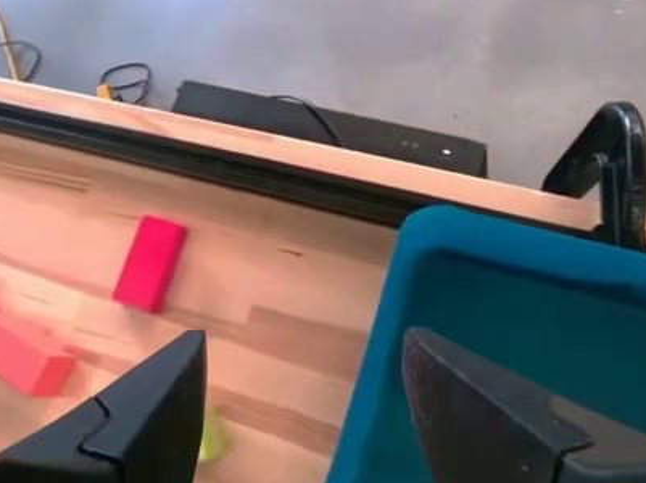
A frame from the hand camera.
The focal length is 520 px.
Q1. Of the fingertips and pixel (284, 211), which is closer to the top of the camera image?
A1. Pixel (284, 211).

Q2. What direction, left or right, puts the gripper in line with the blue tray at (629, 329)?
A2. Right.

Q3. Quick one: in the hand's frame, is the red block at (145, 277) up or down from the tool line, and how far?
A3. Down by 7.3 cm.

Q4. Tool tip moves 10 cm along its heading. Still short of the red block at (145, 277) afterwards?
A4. Yes.

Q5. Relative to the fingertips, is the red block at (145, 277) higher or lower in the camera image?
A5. Higher.

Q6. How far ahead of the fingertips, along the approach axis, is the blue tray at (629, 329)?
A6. 15.3 cm.

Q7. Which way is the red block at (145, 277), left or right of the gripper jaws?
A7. Left.

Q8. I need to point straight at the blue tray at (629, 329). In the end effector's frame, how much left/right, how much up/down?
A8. Right by 18.8 cm; down by 7.6 cm.

